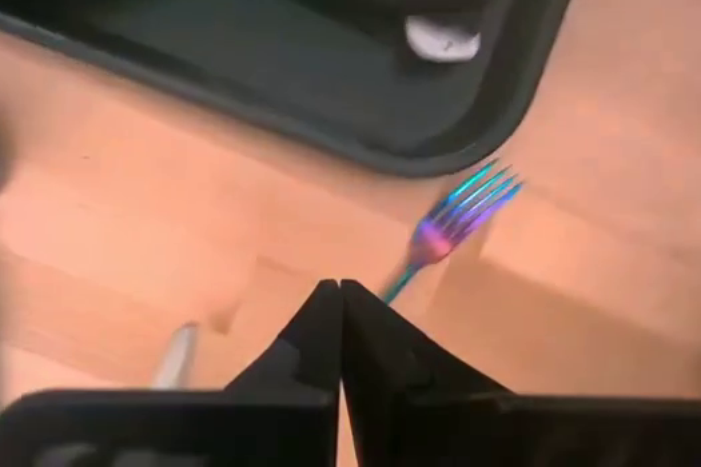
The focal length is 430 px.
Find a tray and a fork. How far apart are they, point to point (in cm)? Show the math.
Tray: at (318, 78), depth ≈ 22.6 cm
Fork: at (478, 198), depth ≈ 23.7 cm
Difference in the image plane ≈ 11.0 cm
Depth difference = 23.7 − 22.6 = 1.1 cm
Total distance = √(difference in the image plane² + depth difference²) = √(11.0² + 1.1²) = 11.1 cm
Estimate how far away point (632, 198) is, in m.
0.243
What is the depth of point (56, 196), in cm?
22.3
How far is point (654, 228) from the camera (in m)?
0.245
